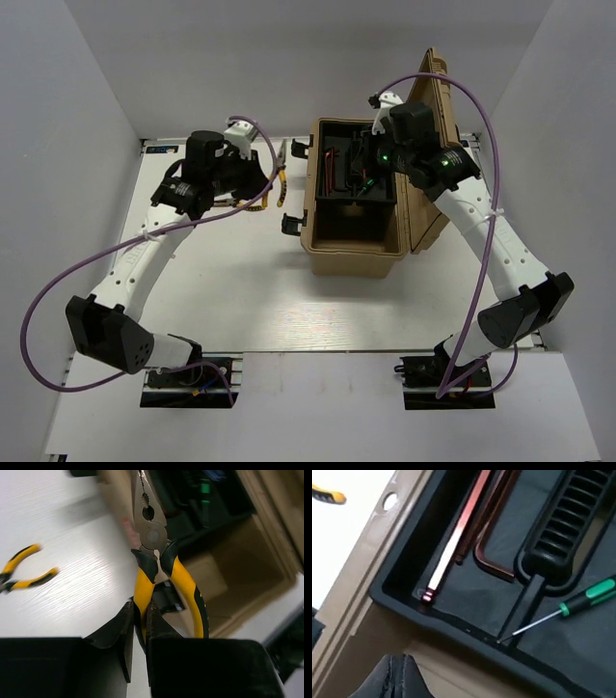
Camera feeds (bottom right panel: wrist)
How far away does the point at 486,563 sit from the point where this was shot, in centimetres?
Around 32.8 cm.
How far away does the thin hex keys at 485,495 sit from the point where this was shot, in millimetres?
Somewhere near 340 mm.
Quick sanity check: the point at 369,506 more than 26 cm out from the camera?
yes
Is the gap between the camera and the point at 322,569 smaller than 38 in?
yes
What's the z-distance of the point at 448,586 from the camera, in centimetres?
I'd say 33.7 cm.
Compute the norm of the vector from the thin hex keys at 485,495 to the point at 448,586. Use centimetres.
Roughly 7.7 cm.
